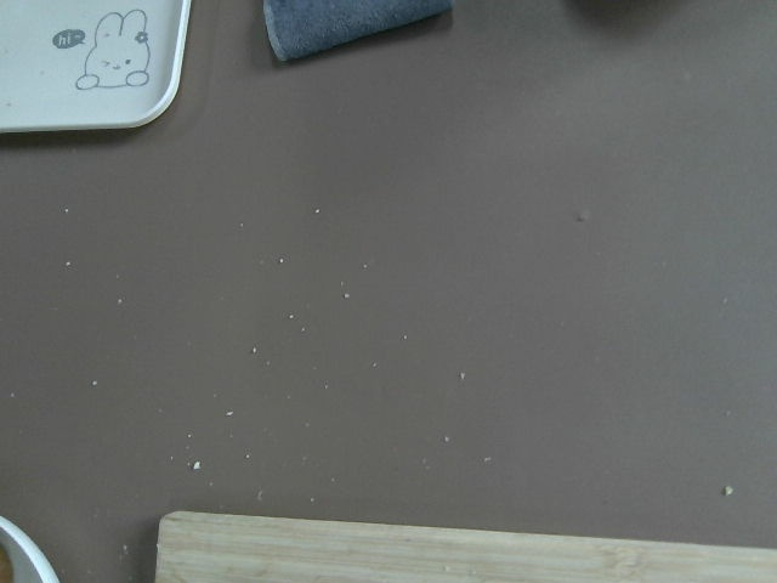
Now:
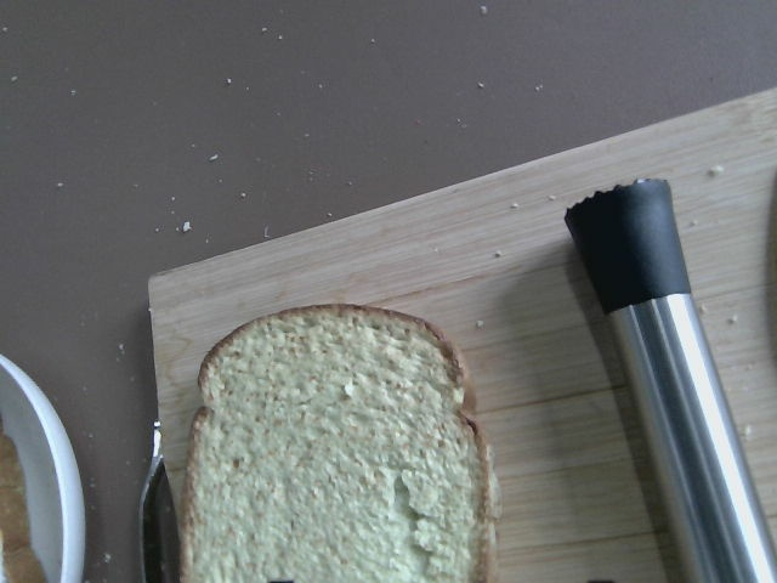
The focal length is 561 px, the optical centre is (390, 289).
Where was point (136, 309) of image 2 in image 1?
[143, 519]
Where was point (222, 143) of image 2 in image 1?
[238, 401]
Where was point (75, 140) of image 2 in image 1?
[114, 346]
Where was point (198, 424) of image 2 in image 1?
out of view
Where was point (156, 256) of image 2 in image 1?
[166, 479]
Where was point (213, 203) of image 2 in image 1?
[221, 450]
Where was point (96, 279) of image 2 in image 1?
[112, 480]
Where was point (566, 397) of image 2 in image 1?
out of view
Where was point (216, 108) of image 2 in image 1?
[238, 367]
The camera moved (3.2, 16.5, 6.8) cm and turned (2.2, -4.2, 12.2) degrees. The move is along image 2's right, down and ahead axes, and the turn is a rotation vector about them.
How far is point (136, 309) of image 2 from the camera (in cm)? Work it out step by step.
Match in image 1: (143, 519)
Lens distortion: small
With the camera's turn undone = (143, 519) rotated by (-2.2, 4.2, -12.2) degrees = (242, 581)
Shift in y = 581 - 309 = 272 px
Pixels from centre = 581 - 289 = 292 px
Depth = (focal length * move down - pixels from centre * move ahead) / shift = (561 * 16.5 - 292 * 6.8) / 272 = (9256.5 - 1985.6) / 272 = 7270.9 / 272 = 26.7 cm
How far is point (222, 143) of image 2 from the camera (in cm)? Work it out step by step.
Match in image 1: (238, 401)
Lens distortion: small
With the camera's turn undone = (238, 401) rotated by (-2.2, 4.2, -12.2) degrees = (309, 447)
Shift in y = 447 - 143 = 304 px
Pixels from centre = 447 - 289 = 158 px
Depth = (focal length * move down - pixels from centre * move ahead) / shift = (561 * 16.5 - 158 * 6.8) / 304 = (9256.5 - 1074.4) / 304 = 8182.1 / 304 = 26.9 cm
